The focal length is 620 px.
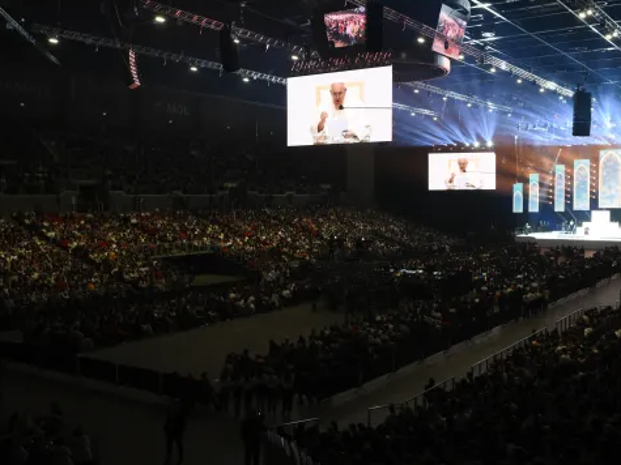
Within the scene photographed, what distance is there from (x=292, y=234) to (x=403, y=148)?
15718 millimetres

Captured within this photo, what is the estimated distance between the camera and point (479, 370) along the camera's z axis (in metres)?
12.2

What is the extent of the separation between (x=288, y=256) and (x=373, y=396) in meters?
15.2

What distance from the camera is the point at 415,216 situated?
41662 mm

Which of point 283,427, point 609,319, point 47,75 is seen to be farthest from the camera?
point 47,75

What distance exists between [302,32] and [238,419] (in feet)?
61.7

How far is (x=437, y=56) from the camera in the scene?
70.3 ft

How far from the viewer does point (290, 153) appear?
41939mm

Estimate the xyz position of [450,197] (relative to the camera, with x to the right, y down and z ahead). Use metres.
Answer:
(9.50, -2.35, 41.25)

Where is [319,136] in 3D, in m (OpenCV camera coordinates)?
(0.29, -2.92, 18.74)

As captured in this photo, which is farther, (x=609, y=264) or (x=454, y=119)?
(x=454, y=119)

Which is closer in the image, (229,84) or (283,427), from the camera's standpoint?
(283,427)

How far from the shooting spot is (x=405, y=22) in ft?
64.8

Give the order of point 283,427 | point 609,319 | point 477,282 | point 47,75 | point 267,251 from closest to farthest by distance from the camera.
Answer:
point 283,427 → point 609,319 → point 477,282 → point 267,251 → point 47,75

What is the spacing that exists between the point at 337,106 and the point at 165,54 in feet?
39.6

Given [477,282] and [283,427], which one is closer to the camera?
[283,427]

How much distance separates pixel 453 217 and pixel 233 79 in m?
16.9

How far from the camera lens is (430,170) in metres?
36.5

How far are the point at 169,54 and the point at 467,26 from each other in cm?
1292

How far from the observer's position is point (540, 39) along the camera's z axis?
25.1 meters

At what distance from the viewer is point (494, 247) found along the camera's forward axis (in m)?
32.7

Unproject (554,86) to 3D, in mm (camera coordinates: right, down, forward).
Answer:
(12957, -7734, 31672)

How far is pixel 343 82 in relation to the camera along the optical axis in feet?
59.3
